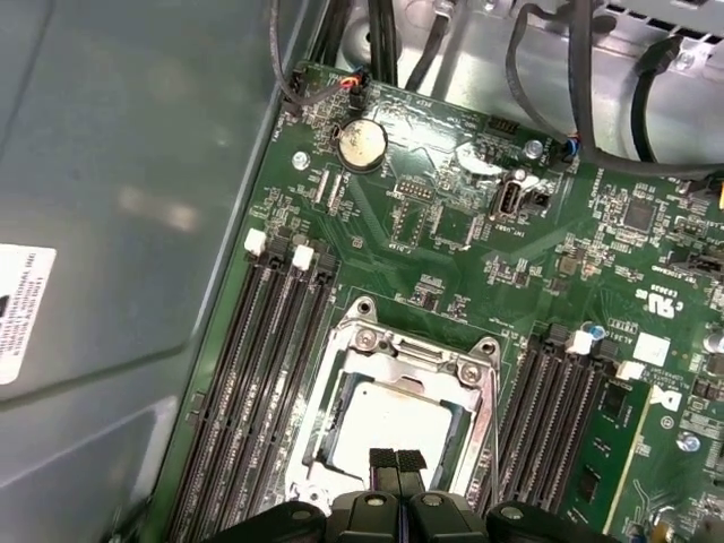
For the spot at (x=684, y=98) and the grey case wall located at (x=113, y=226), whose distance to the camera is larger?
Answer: the spot at (x=684, y=98)
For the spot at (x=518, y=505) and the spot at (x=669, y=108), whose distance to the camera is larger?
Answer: the spot at (x=669, y=108)
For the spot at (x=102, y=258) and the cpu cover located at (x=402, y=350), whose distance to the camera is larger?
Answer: the cpu cover located at (x=402, y=350)
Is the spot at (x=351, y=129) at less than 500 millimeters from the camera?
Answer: yep
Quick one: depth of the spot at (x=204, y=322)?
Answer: 195 millimeters
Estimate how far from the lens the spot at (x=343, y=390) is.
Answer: 190 millimeters
